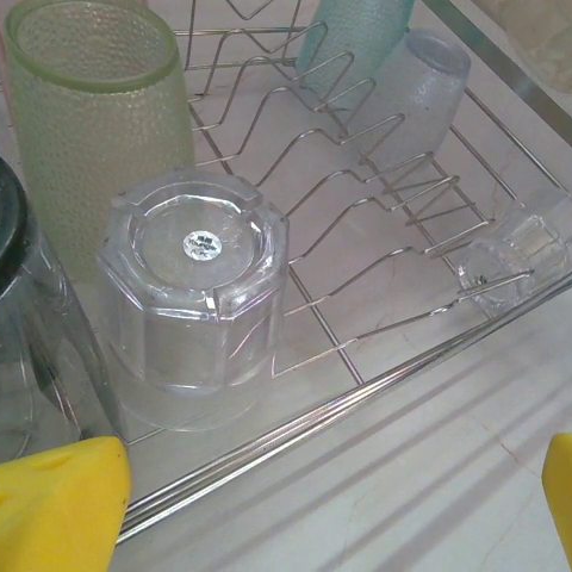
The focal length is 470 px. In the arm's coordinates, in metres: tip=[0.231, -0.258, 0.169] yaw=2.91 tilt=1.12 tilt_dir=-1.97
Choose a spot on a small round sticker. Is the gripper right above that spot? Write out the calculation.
Small round sticker: pixel (201, 244)
Going straight down, the gripper lands at: (234, 555)
Error right in the image ≈ -0.035 m
Error up in the image ≈ 0.079 m
Image right, in the arm's axes = (cos(yaw), sin(yaw)) = (cos(2.91), sin(2.91)) = (-0.973, 0.230)
Image up, in the arm's axes = (-sin(yaw), cos(yaw)) = (-0.230, -0.973)
Move = error right × image right + error up × image up = -0.035 × (-0.973, 0.230) + 0.079 × (-0.230, -0.973) = (0.016, -0.085) m
New position = tip + move = (0.231, -0.258) + (0.016, -0.085) = (0.247, -0.343) m
Length of the move = √(0.016² + (-0.085)²) = 0.086 m
Lined up (within 0.02 m)? 0.086 ≥ 0.02, so no
